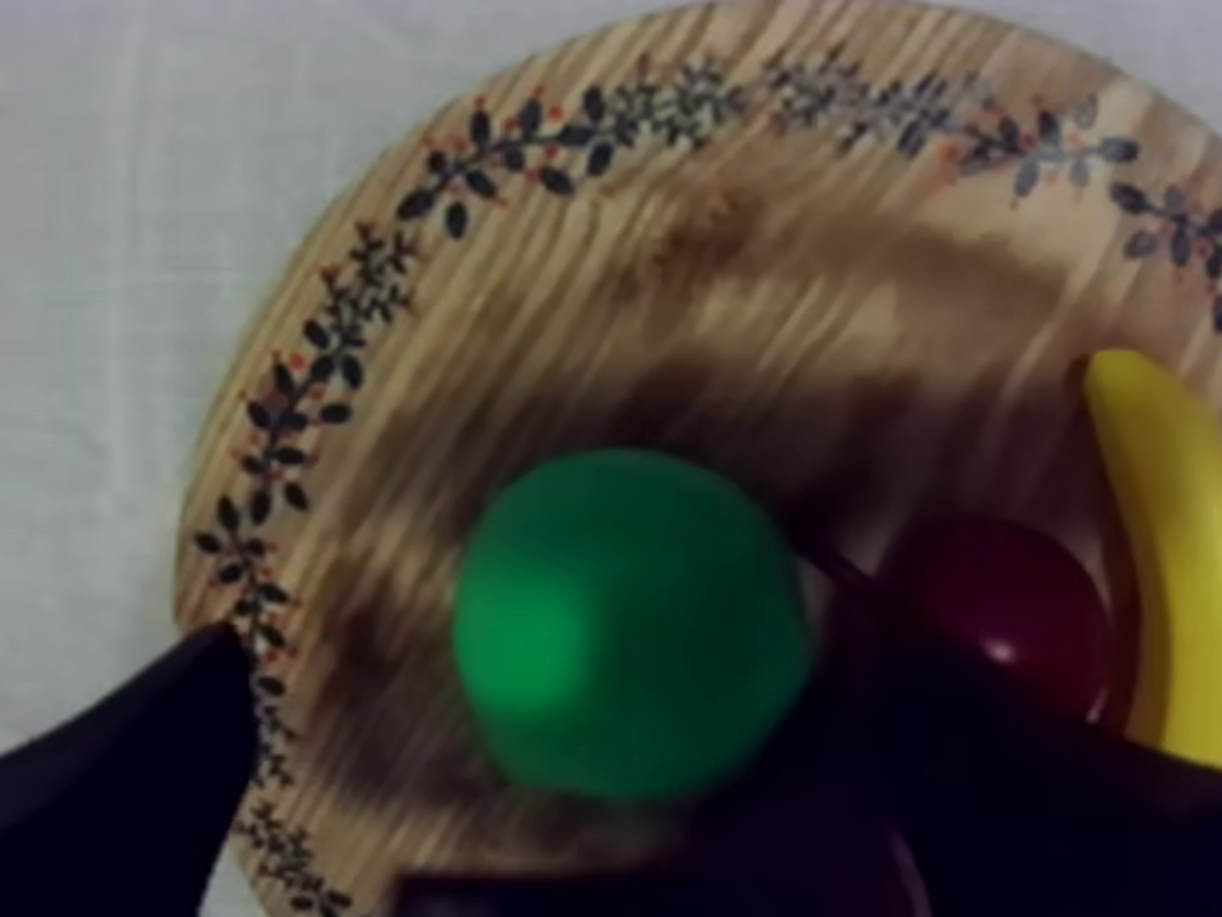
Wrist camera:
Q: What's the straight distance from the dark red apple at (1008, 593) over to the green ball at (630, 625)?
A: Roughly 0.070 metres
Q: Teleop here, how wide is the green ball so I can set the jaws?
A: Roughly 0.063 metres
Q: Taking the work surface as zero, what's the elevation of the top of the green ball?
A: Roughly 0.066 metres
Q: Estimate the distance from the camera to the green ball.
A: Roughly 0.152 metres
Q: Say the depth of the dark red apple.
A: Roughly 0.155 metres
